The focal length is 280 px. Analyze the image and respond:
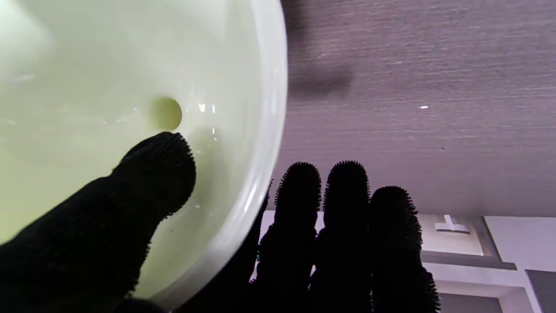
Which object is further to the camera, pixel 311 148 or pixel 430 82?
pixel 311 148

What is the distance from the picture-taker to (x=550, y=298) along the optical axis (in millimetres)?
371

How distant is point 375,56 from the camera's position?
123 mm

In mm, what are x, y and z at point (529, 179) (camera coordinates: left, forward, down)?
(-221, 256, 20)

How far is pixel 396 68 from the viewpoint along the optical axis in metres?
0.130

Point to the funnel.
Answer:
(97,57)

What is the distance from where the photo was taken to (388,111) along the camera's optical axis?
164 mm

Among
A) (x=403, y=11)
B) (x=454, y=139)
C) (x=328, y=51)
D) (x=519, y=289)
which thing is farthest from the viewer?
(x=519, y=289)

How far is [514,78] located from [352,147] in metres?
0.101

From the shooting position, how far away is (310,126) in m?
0.186

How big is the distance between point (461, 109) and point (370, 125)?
0.048 metres

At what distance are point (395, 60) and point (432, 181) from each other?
0.642 feet

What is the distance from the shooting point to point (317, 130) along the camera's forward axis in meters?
0.192

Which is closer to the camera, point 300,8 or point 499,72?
point 300,8

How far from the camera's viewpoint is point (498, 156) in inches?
8.42

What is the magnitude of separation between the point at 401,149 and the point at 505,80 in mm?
85

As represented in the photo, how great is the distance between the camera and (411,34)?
11.1 cm

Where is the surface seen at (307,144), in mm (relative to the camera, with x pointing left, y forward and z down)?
(-22, 213, -9)
